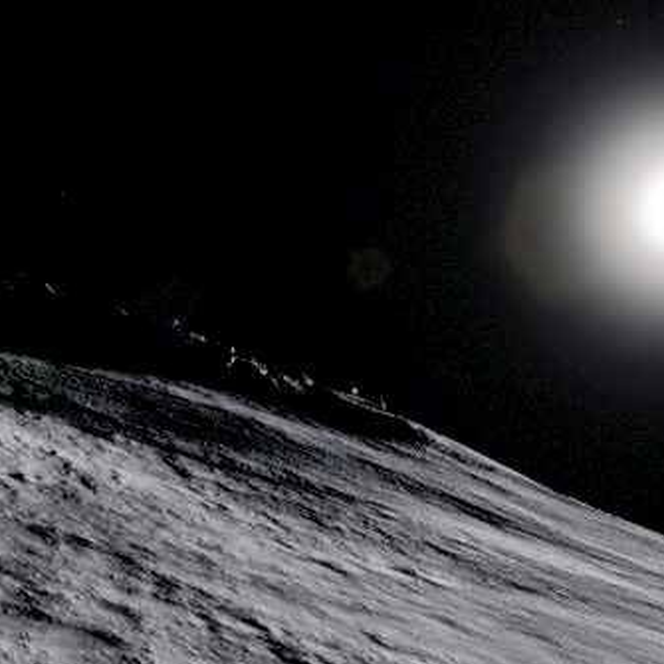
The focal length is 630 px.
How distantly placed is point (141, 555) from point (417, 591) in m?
7.00

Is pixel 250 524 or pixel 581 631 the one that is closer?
pixel 581 631

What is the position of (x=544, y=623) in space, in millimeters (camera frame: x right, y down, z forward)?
(4849, 6811, 15873)

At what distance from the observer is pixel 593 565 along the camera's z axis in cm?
3432

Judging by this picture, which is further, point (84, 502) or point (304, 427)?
point (304, 427)

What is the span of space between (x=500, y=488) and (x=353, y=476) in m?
29.6

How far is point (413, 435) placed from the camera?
7817 centimetres

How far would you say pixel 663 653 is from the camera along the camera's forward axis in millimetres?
16110

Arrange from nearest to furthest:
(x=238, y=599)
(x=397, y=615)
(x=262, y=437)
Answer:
1. (x=238, y=599)
2. (x=397, y=615)
3. (x=262, y=437)

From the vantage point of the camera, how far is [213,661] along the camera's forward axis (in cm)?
750

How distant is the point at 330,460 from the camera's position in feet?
139

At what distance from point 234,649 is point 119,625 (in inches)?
56.9

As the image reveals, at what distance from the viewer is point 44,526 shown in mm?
12025

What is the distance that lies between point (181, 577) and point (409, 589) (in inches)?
263

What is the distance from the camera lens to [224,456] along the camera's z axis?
108ft

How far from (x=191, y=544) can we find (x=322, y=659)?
245 inches

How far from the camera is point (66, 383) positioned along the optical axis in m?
40.3

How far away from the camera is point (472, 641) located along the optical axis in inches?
474

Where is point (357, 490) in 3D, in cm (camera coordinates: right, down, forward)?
(117, 858, 3524)

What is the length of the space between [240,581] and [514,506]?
148 ft

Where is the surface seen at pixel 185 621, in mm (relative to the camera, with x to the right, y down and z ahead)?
(-2014, 3872, 8656)

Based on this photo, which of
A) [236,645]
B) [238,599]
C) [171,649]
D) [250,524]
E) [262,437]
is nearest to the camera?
[171,649]

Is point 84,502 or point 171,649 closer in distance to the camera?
point 171,649
